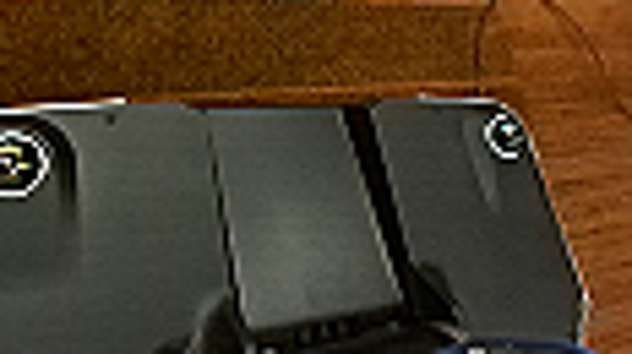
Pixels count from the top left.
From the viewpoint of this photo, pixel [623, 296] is 110.8 cm away.
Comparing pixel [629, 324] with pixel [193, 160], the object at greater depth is pixel [629, 324].
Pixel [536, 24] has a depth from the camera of 111.9 cm.
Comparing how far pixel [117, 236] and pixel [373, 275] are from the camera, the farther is pixel [373, 275].
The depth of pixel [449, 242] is 56.7 cm.
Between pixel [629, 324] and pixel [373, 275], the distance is 83.2 cm.
